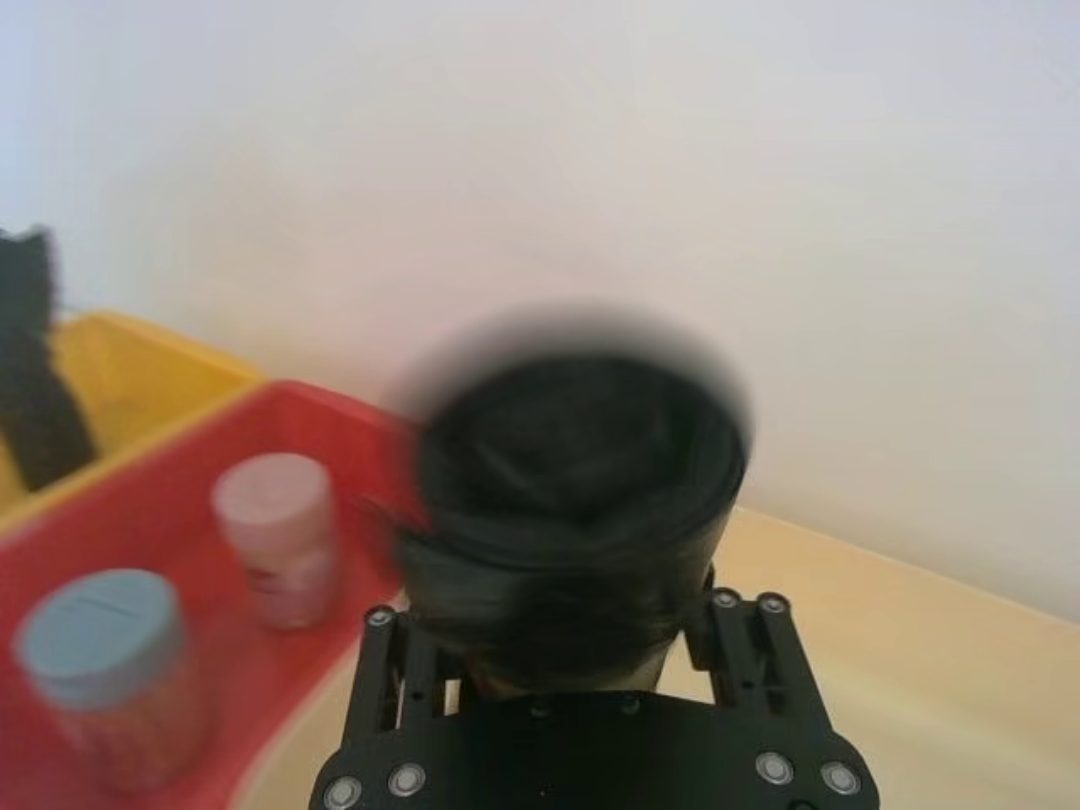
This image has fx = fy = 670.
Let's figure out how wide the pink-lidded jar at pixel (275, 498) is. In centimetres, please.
4.7 cm
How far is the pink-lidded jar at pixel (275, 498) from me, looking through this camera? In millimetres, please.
309 mm
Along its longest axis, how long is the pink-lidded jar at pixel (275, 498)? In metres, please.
0.090 m
